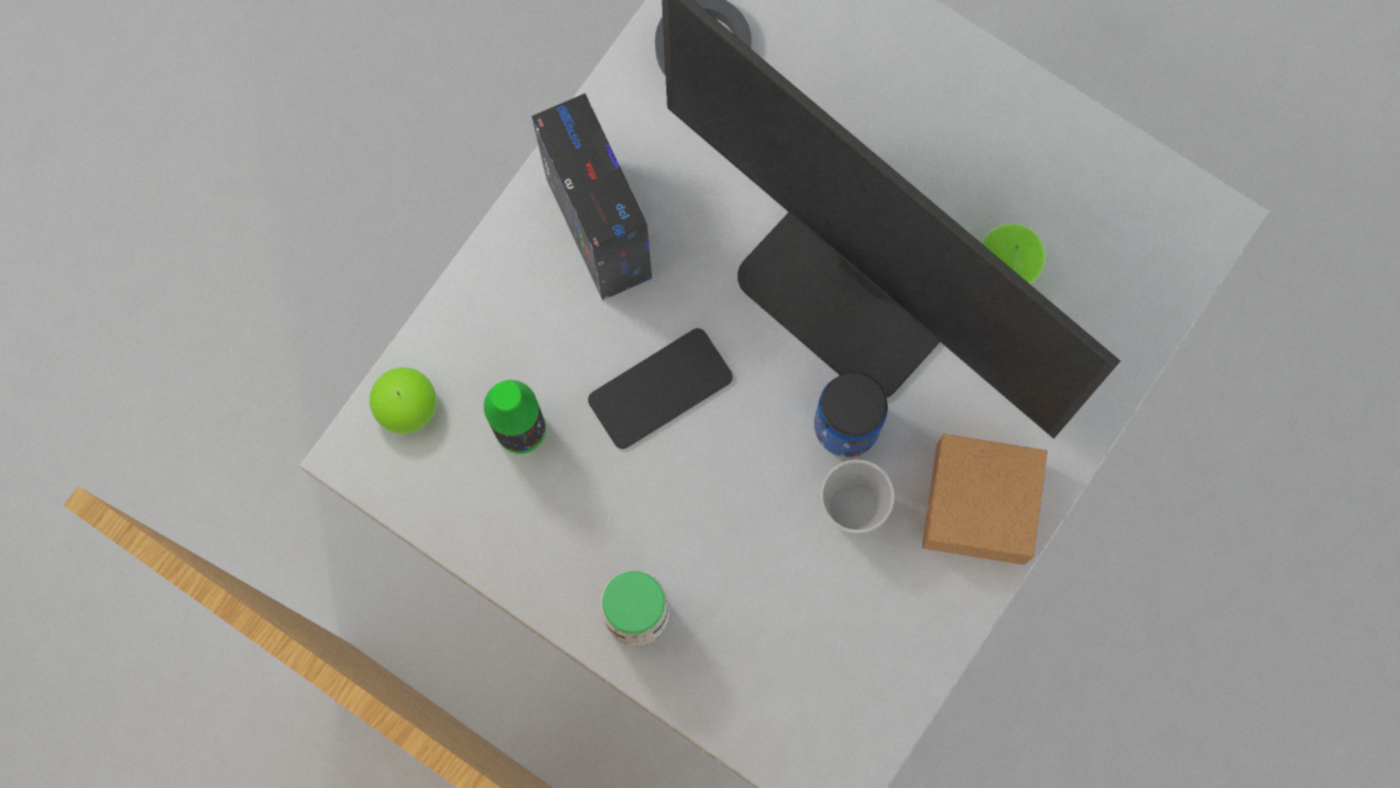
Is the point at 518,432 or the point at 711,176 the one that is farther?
the point at 711,176

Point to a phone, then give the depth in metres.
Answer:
(660, 388), 2.266 metres

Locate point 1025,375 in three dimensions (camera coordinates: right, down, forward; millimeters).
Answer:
(321, -18, 2070)

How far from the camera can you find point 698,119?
2198 mm

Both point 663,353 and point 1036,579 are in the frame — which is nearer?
point 663,353

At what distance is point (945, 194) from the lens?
2.32 m

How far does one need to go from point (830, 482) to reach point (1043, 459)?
223 mm

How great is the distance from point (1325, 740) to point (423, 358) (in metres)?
1.54

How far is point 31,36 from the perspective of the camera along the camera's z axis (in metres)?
3.30

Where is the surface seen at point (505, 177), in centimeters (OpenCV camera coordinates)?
(-30.1, -33.5, 324.9)

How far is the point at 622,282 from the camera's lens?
226.1cm

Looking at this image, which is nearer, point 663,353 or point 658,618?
point 658,618

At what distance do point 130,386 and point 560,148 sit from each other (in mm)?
1310

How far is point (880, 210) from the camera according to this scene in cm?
198.8

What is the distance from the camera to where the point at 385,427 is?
2.23 m

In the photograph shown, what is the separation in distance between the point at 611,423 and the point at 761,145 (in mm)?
356

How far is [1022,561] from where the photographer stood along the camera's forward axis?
2.21 m

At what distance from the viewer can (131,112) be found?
327.3 centimetres

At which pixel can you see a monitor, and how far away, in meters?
(868, 241), 2.098 meters
